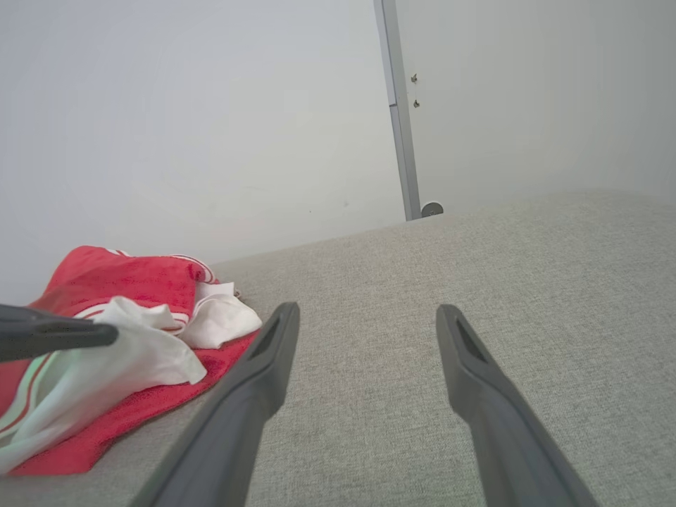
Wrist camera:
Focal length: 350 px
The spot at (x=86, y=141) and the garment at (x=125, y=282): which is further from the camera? the spot at (x=86, y=141)
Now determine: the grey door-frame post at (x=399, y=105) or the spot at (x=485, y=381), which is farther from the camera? the grey door-frame post at (x=399, y=105)
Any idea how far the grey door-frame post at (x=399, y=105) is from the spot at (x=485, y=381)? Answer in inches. 23.4 inches
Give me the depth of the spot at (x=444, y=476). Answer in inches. 6.1 inches
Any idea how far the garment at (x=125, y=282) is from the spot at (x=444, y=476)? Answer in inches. 9.1 inches
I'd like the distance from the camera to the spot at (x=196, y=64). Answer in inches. 20.8 inches
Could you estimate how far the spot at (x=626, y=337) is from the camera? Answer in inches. 7.6 inches
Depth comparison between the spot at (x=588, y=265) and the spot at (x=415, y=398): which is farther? the spot at (x=588, y=265)
